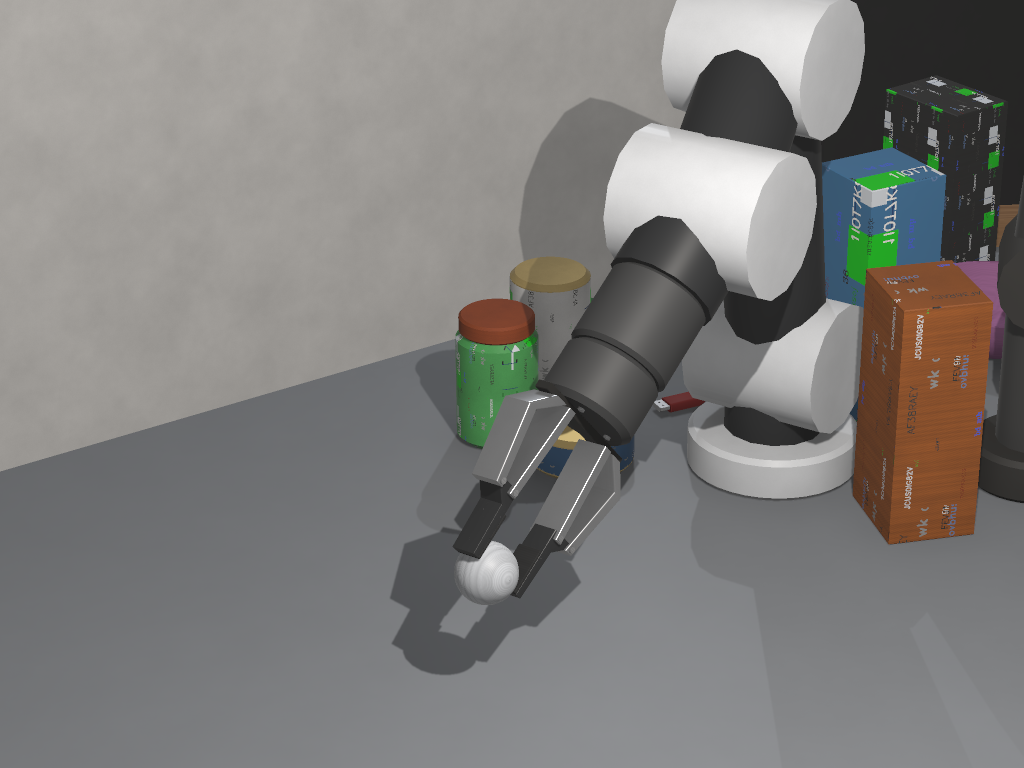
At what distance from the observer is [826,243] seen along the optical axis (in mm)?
2069

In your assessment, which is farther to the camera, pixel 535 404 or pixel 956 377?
pixel 956 377

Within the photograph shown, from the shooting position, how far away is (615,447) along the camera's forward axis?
6.571 ft

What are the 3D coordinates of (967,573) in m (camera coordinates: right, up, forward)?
(0.335, -0.139, 1.879)

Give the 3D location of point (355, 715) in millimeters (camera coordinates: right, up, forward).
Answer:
(-105, -222, 1715)

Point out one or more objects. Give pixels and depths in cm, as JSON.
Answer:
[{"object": "ball", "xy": [487, 575], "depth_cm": 166.5}, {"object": "plug", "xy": [677, 402], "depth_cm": 211.7}]

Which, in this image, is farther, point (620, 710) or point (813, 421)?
point (813, 421)

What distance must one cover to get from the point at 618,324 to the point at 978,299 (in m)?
0.303

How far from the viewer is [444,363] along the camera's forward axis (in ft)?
7.235

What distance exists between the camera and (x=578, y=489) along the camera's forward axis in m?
1.718

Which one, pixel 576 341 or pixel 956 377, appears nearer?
pixel 576 341

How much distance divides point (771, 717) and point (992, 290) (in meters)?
0.692

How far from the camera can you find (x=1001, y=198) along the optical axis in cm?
401.8

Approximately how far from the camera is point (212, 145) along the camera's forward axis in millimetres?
2405

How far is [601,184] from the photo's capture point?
2.699 meters

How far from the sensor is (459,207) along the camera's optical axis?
2.601 meters

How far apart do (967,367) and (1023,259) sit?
0.317 feet

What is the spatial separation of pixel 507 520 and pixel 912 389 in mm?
325
